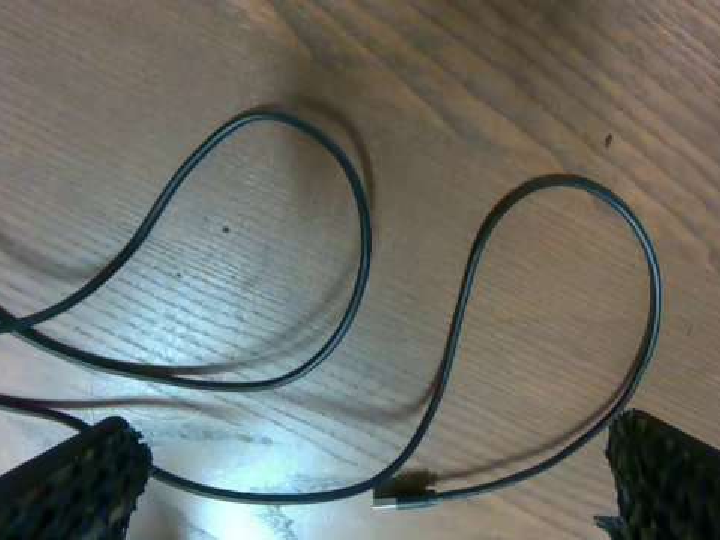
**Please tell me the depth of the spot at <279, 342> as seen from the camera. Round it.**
10 inches.

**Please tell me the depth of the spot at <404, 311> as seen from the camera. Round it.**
10 inches.

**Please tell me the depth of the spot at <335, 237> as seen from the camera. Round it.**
9 inches.

